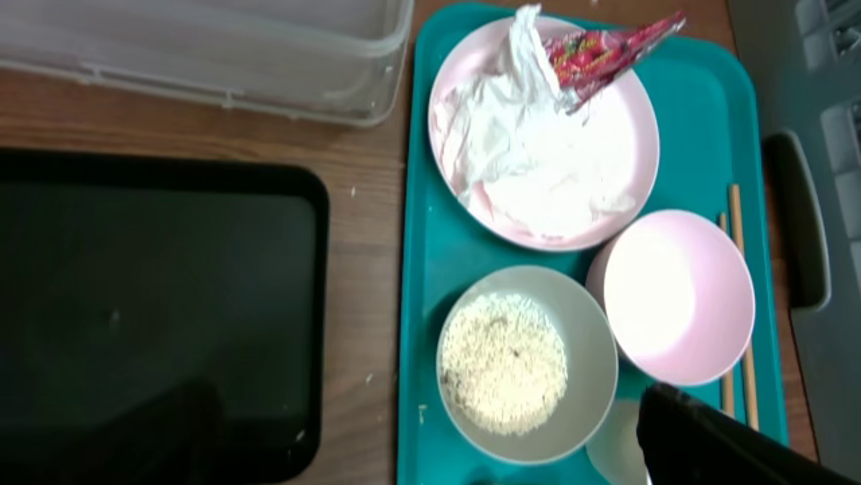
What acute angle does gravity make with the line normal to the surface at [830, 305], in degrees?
84 deg

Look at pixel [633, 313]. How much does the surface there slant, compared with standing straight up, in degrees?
88 deg

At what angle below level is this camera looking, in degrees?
76 deg

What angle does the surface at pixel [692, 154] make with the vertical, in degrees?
90 deg

